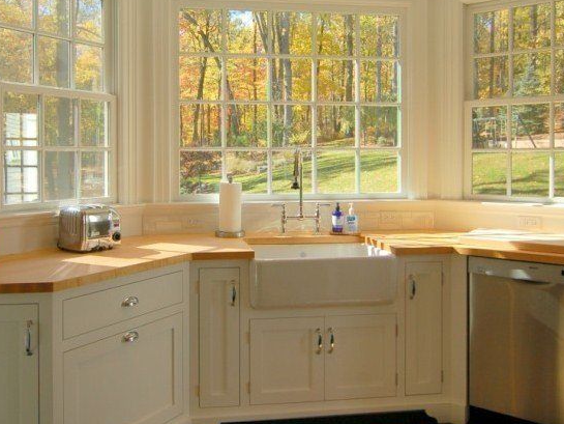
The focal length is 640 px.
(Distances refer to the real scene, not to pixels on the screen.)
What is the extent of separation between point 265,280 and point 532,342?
1.24 metres

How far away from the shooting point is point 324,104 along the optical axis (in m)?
3.79

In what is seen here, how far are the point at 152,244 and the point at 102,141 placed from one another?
26.6 inches

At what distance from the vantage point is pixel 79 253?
2883 millimetres

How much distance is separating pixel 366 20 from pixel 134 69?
1.41m

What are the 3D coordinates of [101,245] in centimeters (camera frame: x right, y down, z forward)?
(-84, 15, 295)

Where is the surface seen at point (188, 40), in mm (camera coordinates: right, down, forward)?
(-531, -972, 3625)

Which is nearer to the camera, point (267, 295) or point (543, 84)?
point (267, 295)

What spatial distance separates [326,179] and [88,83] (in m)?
1.46

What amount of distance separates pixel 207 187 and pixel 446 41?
5.36 ft

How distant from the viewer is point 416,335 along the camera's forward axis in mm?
3150

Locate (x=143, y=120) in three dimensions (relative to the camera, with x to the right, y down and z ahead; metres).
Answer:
(-0.77, -0.50, 3.52)

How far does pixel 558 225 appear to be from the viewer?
345 cm

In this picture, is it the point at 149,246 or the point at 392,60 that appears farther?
the point at 392,60

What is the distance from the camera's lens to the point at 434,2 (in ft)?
12.4

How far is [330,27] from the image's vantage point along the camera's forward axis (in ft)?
12.4

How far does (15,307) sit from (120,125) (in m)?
1.44

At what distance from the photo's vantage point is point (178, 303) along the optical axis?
284 centimetres

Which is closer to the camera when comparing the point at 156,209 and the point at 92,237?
the point at 92,237

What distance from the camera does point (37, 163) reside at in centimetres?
307

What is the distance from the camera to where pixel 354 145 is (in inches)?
152
